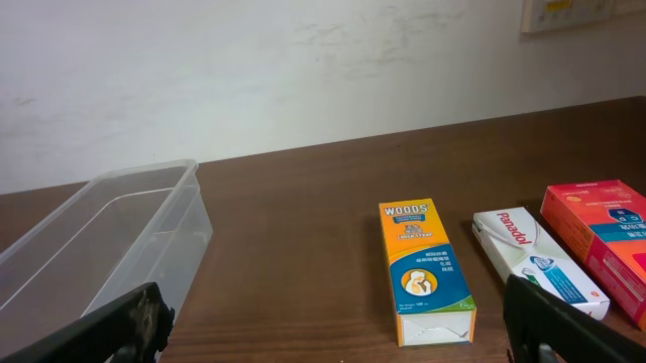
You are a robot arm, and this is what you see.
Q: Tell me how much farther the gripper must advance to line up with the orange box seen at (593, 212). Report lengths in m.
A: 0.18 metres
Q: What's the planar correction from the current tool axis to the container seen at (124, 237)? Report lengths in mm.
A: 258 millimetres left, 174 millimetres down
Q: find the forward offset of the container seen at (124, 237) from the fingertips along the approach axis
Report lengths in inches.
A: 11 inches
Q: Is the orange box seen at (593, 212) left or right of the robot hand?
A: Right
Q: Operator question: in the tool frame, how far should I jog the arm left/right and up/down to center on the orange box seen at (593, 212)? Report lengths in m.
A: 0.24 metres right, 0.08 metres down
